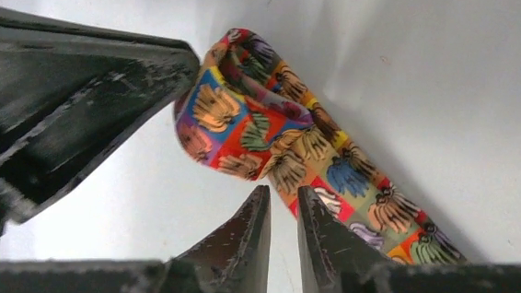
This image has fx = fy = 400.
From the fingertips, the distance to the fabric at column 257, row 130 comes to 1.0 in.
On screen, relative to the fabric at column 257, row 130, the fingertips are lower.
